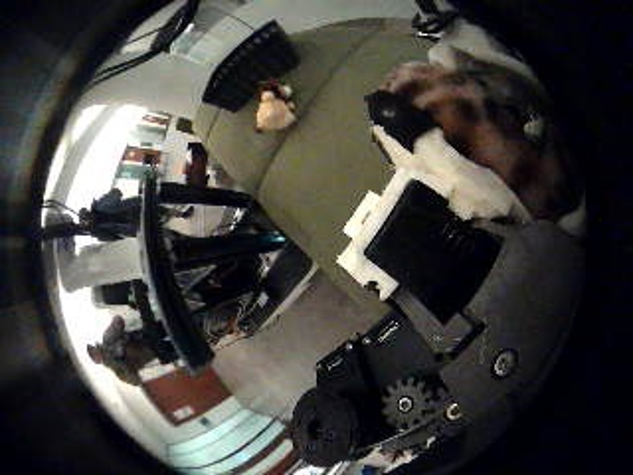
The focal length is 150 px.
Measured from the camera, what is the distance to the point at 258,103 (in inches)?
14.75

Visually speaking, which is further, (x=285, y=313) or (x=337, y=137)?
(x=285, y=313)

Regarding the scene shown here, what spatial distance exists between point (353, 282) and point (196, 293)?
481mm

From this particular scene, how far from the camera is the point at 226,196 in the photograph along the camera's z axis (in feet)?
1.568

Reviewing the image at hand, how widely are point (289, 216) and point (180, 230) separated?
99.86 inches

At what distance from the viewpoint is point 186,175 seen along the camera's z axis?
1.072m

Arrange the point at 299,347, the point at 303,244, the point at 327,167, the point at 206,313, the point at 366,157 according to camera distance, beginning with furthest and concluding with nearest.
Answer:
the point at 299,347 → the point at 206,313 → the point at 303,244 → the point at 327,167 → the point at 366,157

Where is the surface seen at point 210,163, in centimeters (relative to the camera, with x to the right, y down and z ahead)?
(-117.2, -80.5, 137.1)

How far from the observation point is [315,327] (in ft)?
3.002

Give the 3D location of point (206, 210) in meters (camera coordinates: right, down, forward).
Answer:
(-1.193, -0.258, 1.421)

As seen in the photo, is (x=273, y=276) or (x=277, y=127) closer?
(x=277, y=127)

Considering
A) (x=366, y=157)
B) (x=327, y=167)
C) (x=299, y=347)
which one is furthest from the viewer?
(x=299, y=347)

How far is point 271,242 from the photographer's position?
17.14 inches

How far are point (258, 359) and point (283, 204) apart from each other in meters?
1.714

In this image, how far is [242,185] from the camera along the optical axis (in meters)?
0.445

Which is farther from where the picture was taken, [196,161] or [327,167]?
[196,161]

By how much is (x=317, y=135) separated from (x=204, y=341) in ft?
1.476

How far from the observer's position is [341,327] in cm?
84.0

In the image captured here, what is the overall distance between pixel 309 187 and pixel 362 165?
0.406 feet

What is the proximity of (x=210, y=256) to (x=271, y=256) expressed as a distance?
0.289 m

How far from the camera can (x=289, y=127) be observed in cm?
33.7

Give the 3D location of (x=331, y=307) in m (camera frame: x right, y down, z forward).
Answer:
(0.111, 0.464, 0.868)

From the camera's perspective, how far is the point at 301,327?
0.963 meters
